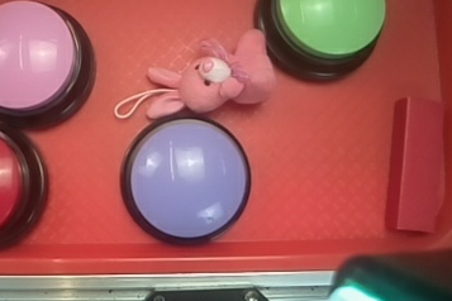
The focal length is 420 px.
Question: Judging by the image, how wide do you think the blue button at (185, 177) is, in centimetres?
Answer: Around 8.2cm, I'd say.

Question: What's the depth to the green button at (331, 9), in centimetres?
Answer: 26.0cm, roughly.

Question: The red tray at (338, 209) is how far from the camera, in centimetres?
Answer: The red tray at (338, 209) sits about 29.2cm away.

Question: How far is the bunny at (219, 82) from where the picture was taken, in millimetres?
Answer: I'd estimate 261mm.

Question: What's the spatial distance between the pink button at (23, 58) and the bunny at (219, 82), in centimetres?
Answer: It's about 12.5cm.

